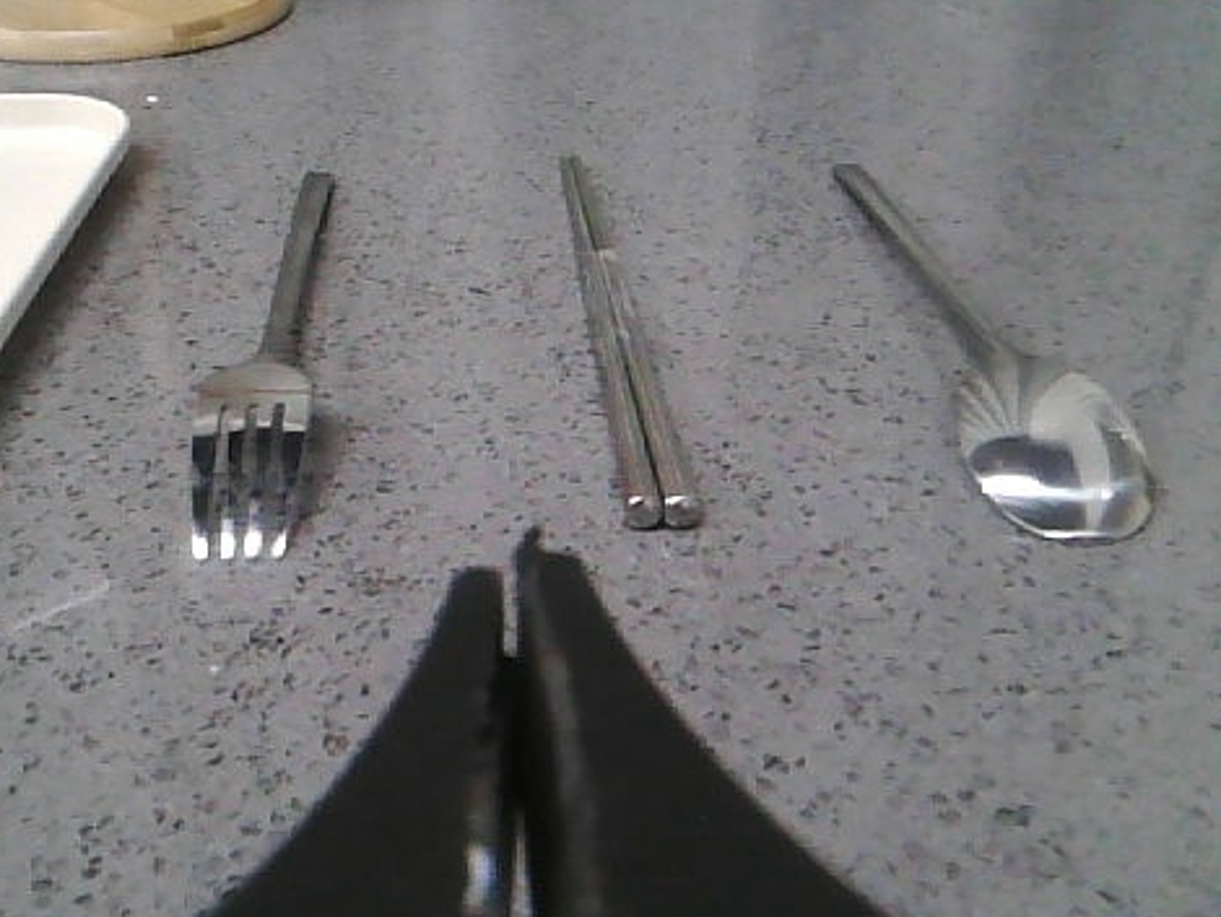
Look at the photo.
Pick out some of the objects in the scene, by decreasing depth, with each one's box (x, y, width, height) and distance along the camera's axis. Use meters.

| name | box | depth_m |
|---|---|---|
| silver fork | [192, 171, 143, 390] | 0.262 |
| silver spoon | [834, 164, 319, 376] | 0.260 |
| metal chopstick | [561, 156, 143, 371] | 0.254 |

